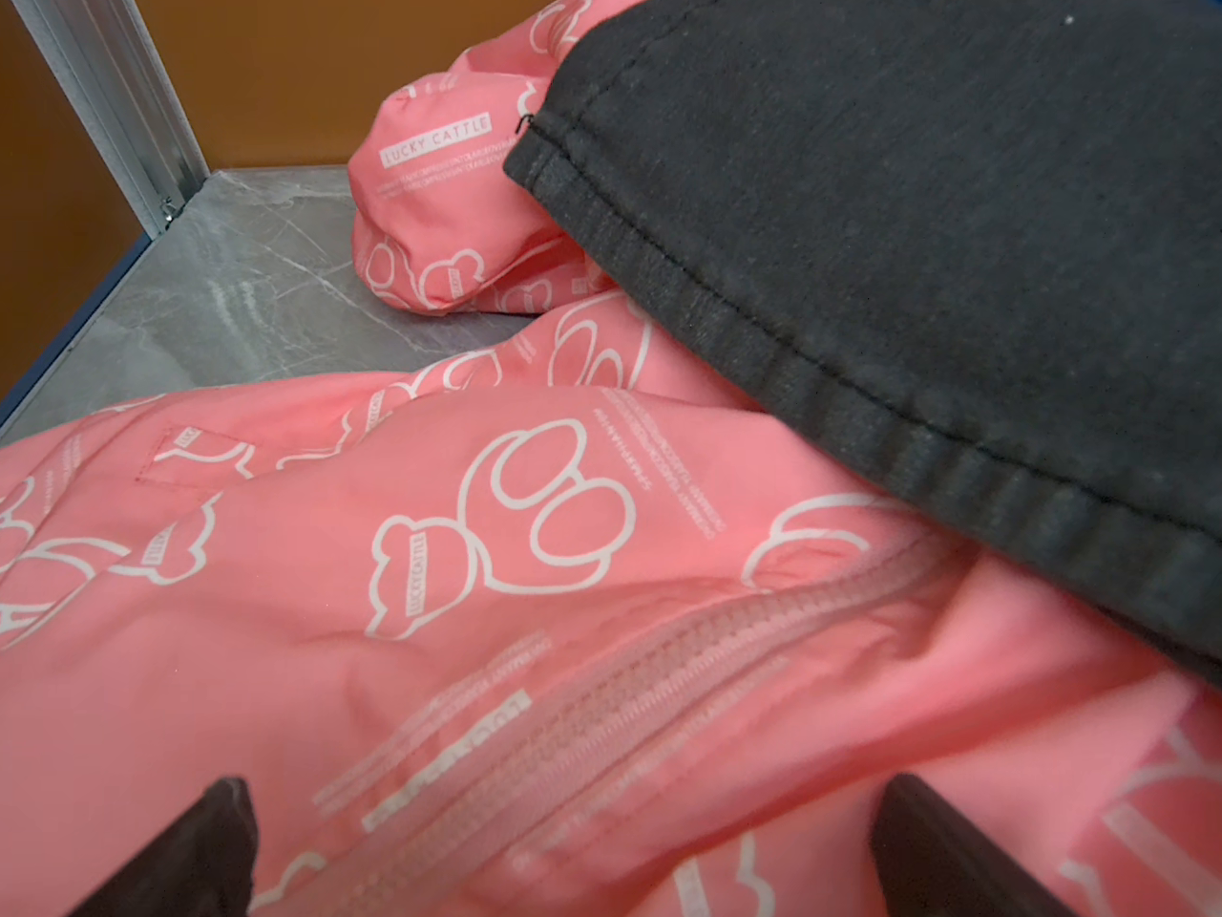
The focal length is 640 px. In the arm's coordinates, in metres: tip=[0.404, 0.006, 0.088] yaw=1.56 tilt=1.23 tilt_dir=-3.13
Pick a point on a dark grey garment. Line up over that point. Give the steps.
Dark grey garment: pixel (1085, 245)
Where the gripper would land: (570, 831)
Gap right in the picture ≈ 0.091 m
Gap up in the picture ≈ 0.070 m
Picture right, in the arm's axes = (cos(yaw), sin(yaw)) = (cos(1.56), sin(1.56)) = (0.011, 1.000)
Picture up, in the arm's axes = (-sin(yaw), cos(yaw)) = (-1.000, 0.011)
Move = gap right * picture right + gap up * picture up = 0.091 * (0.011, 1.000) + 0.070 * (-1.000, 0.011) = (-0.069, 0.092) m
Target = tip + move = (0.404, 0.006) + (-0.069, 0.092) = (0.335, 0.098) m
Distance to move = sqrt((-0.069)^2 + 0.092^2) = 0.115 m
Lined up already (within 0.02 m)? 0.115 >= 0.02, so no
